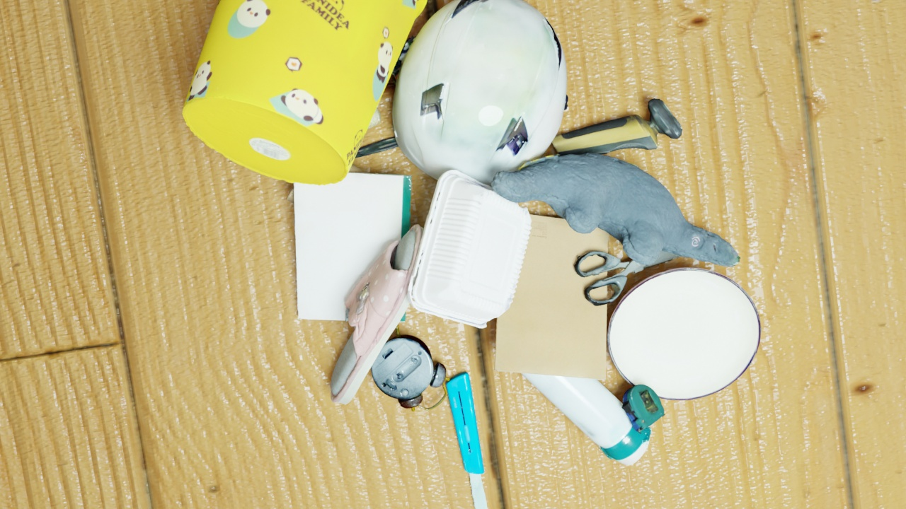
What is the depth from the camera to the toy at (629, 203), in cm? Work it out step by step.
Edge pixels: (532, 163), (736, 262)
Real span across the line of sight ≈ 28.9 cm
Apparent span = √((736 − 532)² + (262 − 163)²) = 227 px
Focal length ≈ 650 px
Distance = focal length × real span / apparent span = 650 × 28.9 / 227 = 82.8 cm
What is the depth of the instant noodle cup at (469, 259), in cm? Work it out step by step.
Edge pixels: (489, 189), (452, 320)
Real span across the line of sight ≈ 16.3 cm
Apparent span = √((489 − 452)² + (320 − 189)²) = 136 px
Distance = focal length × real span / apparent span = 650 × 16.3 / 136 = 77.9 cm
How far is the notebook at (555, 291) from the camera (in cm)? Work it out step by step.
Edge pixels: (552, 217), (552, 375)
Real span across the line of sight ≈ 20.7 cm
Apparent span = 375 − 217 = 158 px
Distance = focal length × real span / apparent span = 650 × 20.7 / 158 = 85.2 cm
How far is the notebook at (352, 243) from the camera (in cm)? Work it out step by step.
Edge pixels: (345, 177), (345, 319)
Real span across the line of sight ≈ 18.9 cm
Apparent span = 319 − 177 = 142 px
Distance = focal length × real span / apparent span = 650 × 18.9 / 142 = 86.5 cm
